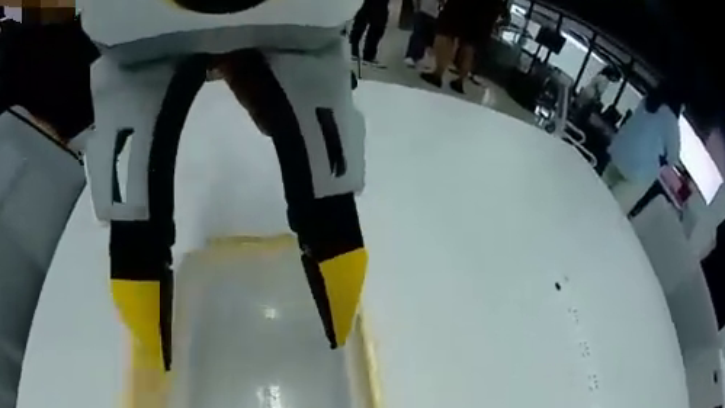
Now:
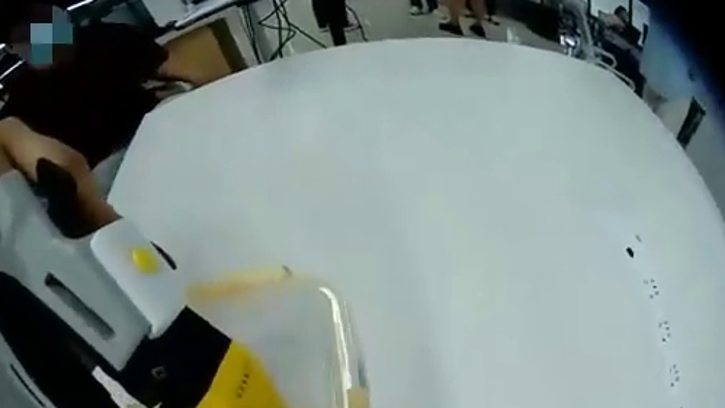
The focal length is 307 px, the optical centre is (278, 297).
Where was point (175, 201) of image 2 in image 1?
hidden
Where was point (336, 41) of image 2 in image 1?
hidden
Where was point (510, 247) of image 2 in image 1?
[461, 270]
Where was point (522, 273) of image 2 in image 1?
[469, 291]
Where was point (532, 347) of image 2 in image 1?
[474, 346]
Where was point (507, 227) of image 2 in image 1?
[460, 255]
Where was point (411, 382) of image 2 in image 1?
[381, 361]
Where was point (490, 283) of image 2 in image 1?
[443, 294]
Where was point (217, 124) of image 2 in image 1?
[216, 120]
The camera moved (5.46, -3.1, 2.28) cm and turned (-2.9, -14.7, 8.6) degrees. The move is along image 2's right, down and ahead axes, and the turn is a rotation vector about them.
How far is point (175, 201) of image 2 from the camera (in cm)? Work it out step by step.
Match in image 1: hidden, so can't triangulate
Estimated depth: about 31.9 cm
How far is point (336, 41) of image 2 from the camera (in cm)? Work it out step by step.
Match in image 1: hidden, so can't triangulate
Estimated depth: about 58.5 cm
